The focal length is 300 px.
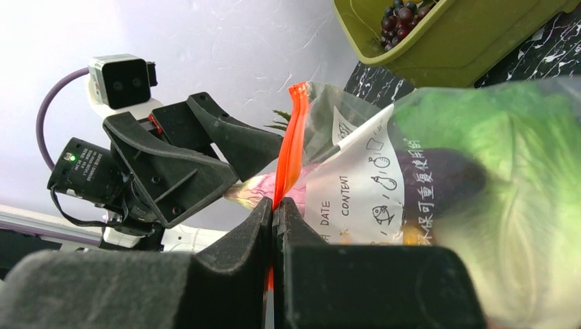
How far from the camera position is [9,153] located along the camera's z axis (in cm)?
64.5

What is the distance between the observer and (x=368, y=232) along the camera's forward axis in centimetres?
15.7

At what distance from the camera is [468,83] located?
1.447ft

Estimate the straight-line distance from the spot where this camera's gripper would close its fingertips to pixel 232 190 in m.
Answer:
0.076

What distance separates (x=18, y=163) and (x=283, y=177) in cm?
78.9

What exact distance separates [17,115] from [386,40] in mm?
776

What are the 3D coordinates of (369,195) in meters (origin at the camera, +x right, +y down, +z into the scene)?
(0.043, 0.015, 0.162)

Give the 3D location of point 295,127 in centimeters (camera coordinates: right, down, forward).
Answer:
(0.3, -2.2, 16.8)

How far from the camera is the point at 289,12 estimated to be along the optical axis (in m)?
0.717

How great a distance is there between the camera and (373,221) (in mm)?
159

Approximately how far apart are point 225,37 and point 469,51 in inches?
20.33

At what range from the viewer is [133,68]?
0.266m

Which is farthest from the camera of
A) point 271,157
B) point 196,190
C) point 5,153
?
point 5,153

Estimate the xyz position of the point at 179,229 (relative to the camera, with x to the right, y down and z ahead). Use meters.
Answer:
(-0.218, 0.121, 0.581)

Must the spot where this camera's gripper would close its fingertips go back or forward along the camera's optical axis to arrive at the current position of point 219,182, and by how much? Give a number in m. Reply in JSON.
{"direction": "forward", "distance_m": 0.060}

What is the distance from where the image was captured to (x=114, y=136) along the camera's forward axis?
230mm

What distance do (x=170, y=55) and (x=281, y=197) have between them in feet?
2.133

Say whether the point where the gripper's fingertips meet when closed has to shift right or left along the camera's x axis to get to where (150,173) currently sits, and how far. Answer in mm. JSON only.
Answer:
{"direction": "left", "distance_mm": 101}

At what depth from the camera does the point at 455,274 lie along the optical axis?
0.106ft

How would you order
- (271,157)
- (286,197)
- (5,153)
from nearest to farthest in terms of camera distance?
1. (286,197)
2. (271,157)
3. (5,153)

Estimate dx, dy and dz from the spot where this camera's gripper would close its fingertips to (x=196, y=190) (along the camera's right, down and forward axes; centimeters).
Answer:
(-6.2, 0.0, 7.2)

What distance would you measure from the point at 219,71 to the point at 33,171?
0.479 meters

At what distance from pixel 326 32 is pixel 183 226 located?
582 millimetres

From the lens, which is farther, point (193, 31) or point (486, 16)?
point (193, 31)

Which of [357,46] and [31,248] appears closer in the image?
[357,46]

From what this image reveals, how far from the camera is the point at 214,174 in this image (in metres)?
0.210

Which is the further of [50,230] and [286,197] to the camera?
[50,230]
